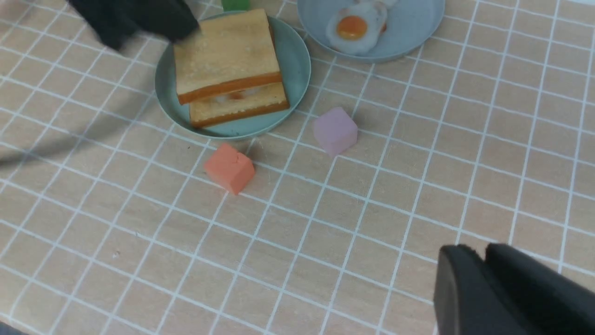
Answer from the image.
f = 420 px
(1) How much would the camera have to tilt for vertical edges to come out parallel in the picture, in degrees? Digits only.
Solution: 63
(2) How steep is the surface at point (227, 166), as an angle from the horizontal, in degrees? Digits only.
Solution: 5
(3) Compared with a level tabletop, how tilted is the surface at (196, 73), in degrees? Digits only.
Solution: 5
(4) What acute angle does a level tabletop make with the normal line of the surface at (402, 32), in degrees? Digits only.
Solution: 88
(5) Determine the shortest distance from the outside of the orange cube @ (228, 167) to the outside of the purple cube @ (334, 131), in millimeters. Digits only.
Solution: 73
